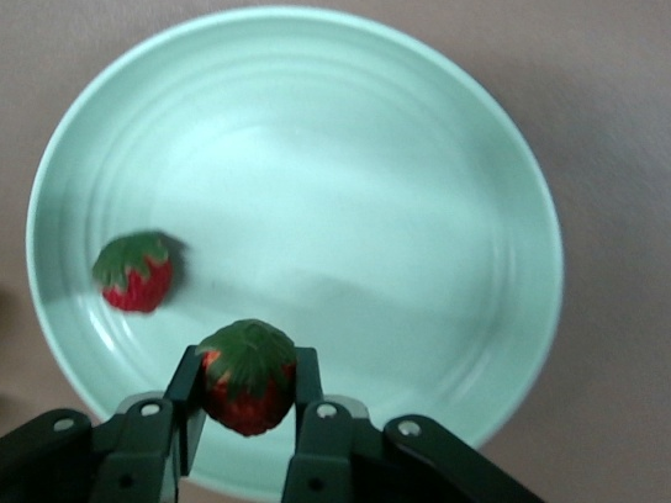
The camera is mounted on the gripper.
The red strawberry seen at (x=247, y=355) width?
2.6 cm
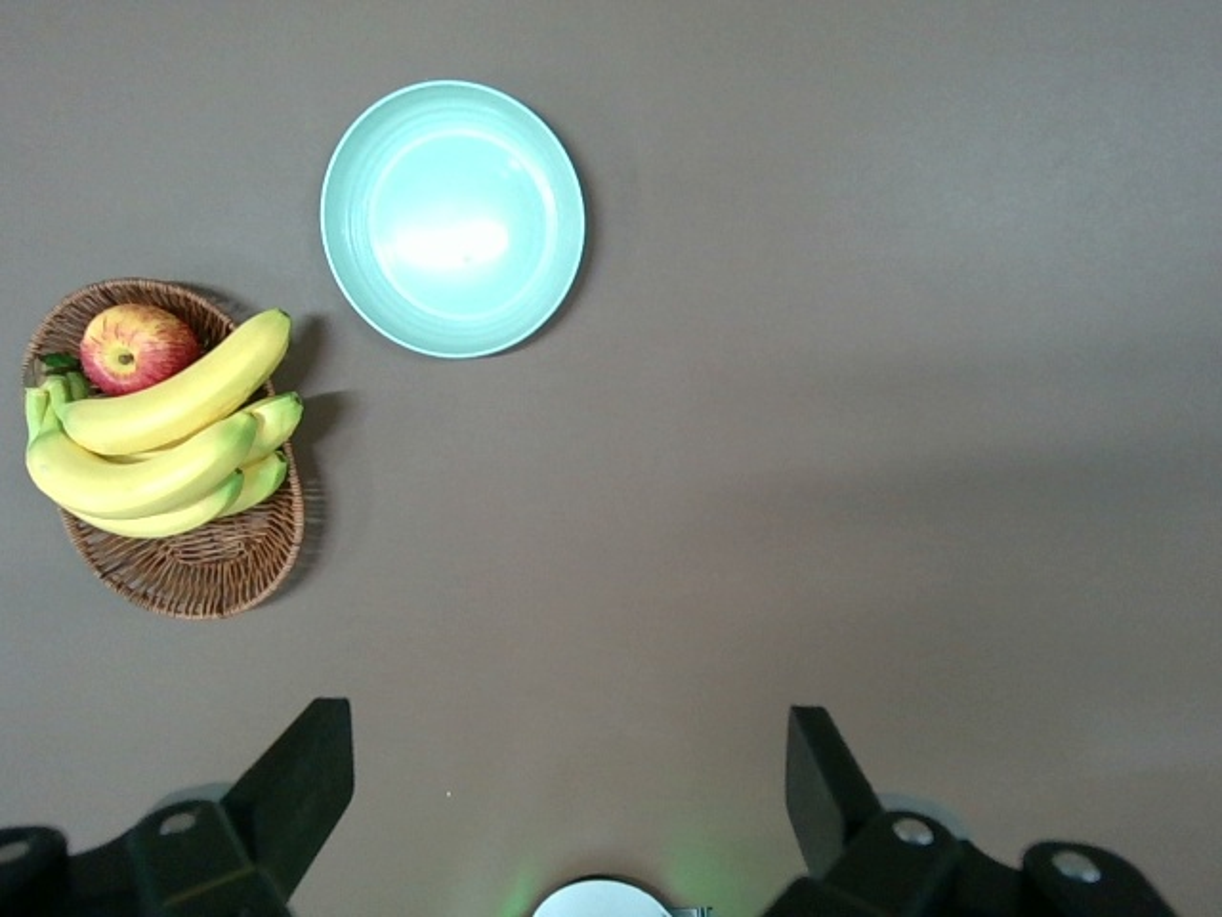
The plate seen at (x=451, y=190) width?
19.7 cm
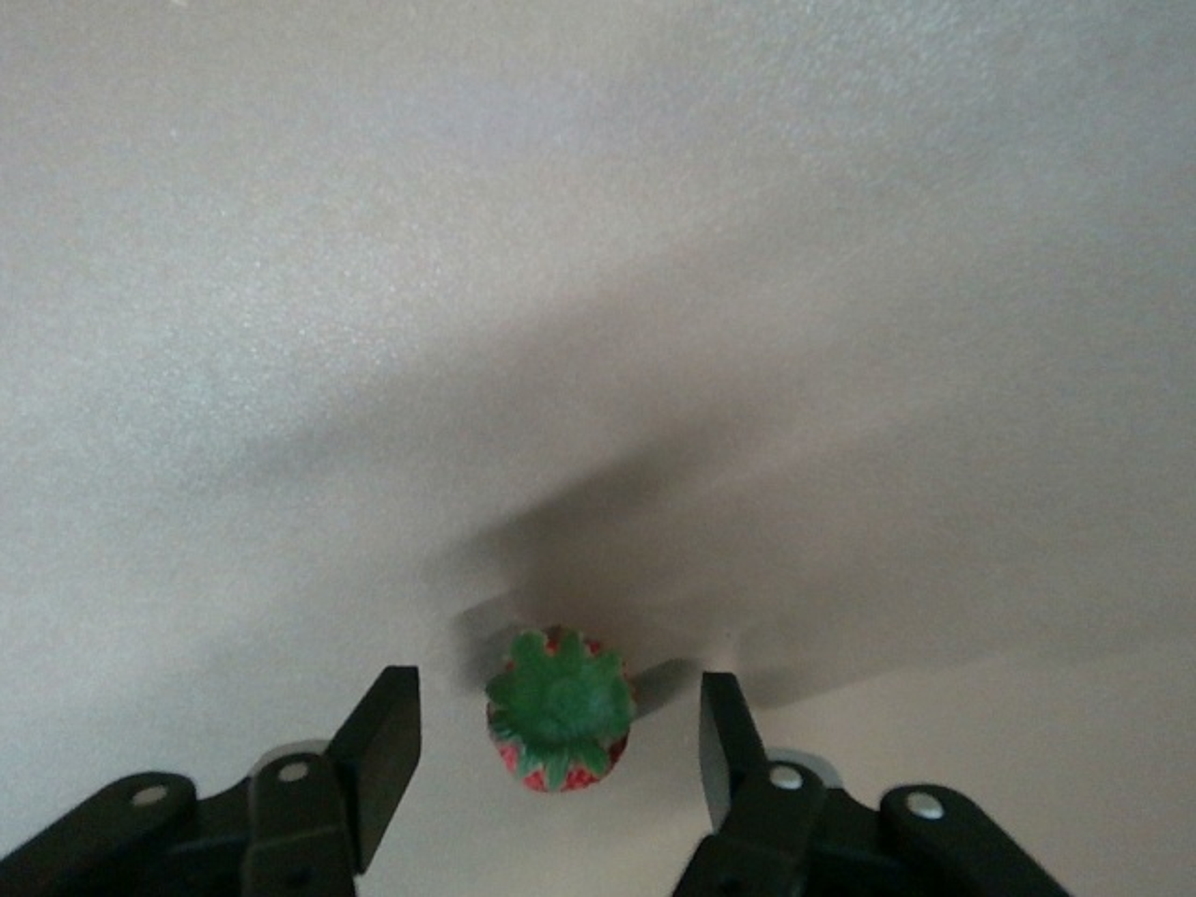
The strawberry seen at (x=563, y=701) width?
2.9 cm
